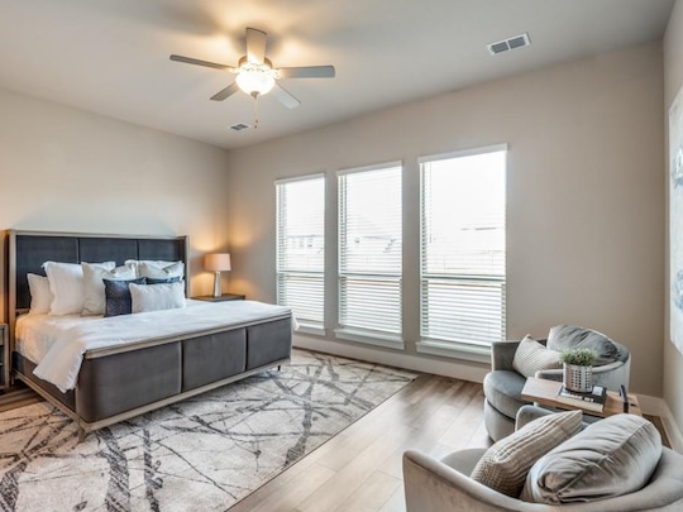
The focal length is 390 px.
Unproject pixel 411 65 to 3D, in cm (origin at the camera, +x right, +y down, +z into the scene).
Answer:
(62, -171, 357)

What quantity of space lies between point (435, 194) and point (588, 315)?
1840mm

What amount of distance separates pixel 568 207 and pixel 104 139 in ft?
16.9

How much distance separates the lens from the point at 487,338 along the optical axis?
13.4 ft

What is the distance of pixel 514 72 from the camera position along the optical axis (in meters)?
3.79

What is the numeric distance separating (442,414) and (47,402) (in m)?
3.46

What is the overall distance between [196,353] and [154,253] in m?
2.33

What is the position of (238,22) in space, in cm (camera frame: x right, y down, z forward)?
(-75, -168, 281)

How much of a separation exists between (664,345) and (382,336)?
2553 mm

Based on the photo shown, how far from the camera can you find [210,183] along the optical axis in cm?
600

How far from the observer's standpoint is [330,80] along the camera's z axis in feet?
12.6

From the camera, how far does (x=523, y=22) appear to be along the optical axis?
116 inches

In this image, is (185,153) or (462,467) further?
(185,153)

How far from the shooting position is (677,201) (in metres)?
2.53

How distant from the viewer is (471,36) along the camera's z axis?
3.11 meters

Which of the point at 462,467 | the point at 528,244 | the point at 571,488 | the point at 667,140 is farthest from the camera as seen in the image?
the point at 528,244

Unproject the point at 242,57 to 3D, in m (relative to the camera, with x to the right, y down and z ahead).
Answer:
(-0.79, -1.58, 3.11)

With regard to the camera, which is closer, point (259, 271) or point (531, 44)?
point (531, 44)

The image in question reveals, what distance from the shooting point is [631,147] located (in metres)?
3.34

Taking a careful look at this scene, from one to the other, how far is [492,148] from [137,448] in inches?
157

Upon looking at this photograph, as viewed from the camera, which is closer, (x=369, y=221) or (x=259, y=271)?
(x=369, y=221)

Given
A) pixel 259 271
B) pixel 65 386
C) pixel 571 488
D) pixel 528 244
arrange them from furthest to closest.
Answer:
pixel 259 271 → pixel 528 244 → pixel 65 386 → pixel 571 488

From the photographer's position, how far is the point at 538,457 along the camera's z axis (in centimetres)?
131
